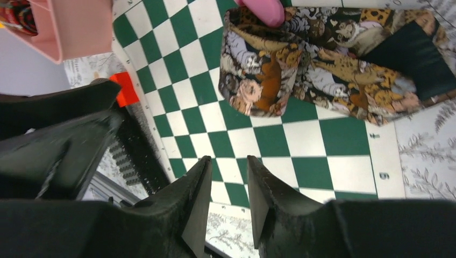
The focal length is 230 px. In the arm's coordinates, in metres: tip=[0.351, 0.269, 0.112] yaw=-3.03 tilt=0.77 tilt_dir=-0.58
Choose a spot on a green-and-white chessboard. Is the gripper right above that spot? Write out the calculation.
Green-and-white chessboard: at (331, 154)
Where the gripper would land: (294, 115)
Offset right in the image ≈ 0.039 m
Offset up in the image ≈ -0.032 m
Image right, in the arm's axes = (cos(yaw), sin(yaw)) = (cos(-3.03), sin(-3.03)) = (-0.994, -0.111)
Image up, in the arm's axes = (-sin(yaw), cos(yaw)) = (0.111, -0.994)
Move = offset right × image right + offset up × image up = 0.039 × (-0.994, -0.111) + (-0.032) × (0.111, -0.994) = (-0.042, 0.027) m
Target = tip + move = (0.351, 0.269) + (-0.042, 0.027) = (0.309, 0.296) m
Distance to move = √((-0.042)² + 0.027²) = 0.050 m
Lined up (within 0.02 m)? 0.050 ≥ 0.02, so no
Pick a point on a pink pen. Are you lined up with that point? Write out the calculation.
Pink pen: at (268, 11)
Where the gripper would land: (294, 115)
Offset right in the image ≈ -0.018 m
Offset up in the image ≈ 0.090 m
Image right, in the arm's axes = (cos(yaw), sin(yaw)) = (cos(-3.03), sin(-3.03)) = (-0.994, -0.111)
Image up, in the arm's axes = (-sin(yaw), cos(yaw)) = (0.111, -0.994)
Move = offset right × image right + offset up × image up = -0.018 × (-0.994, -0.111) + 0.090 × (0.111, -0.994) = (0.028, -0.087) m
Target = tip + move = (0.351, 0.269) + (0.028, -0.087) = (0.379, 0.182) m
Distance to move = √(0.028² + (-0.087)²) = 0.091 m
Lined up (within 0.02 m)? 0.091 ≥ 0.02, so no
